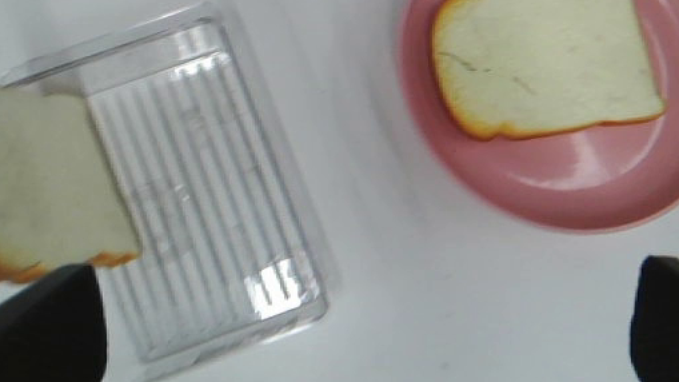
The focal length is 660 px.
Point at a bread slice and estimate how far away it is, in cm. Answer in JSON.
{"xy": [540, 55], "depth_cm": 41.1}
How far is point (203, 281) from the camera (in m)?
0.412
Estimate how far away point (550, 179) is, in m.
0.419
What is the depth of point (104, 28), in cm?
43.2
